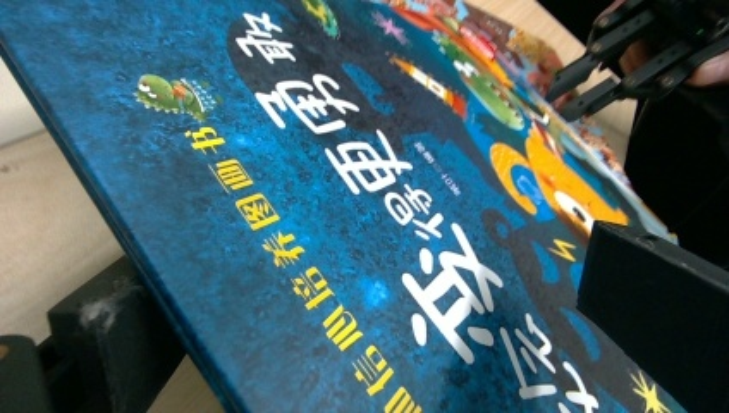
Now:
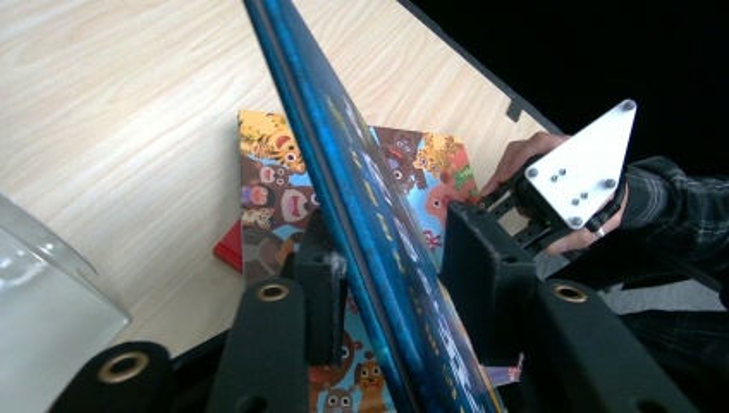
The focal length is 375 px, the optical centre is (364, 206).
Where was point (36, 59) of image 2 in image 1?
out of view
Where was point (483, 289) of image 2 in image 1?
on the gripper
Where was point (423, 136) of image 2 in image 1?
[513, 27]
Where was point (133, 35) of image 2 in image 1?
out of view
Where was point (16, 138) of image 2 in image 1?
out of view
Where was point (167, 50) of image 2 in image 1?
out of view
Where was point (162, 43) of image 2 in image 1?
out of view
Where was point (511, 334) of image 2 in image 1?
on the gripper
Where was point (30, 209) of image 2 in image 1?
out of view
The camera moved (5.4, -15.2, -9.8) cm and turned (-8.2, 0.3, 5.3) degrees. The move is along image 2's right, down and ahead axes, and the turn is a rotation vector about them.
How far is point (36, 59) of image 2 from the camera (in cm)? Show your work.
Same point in image 1: out of view, so can't triangulate
Depth ≈ 31.5 cm
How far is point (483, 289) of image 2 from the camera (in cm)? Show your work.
Same point in image 1: it moves with the camera, so can't triangulate
Depth ≈ 8.0 cm
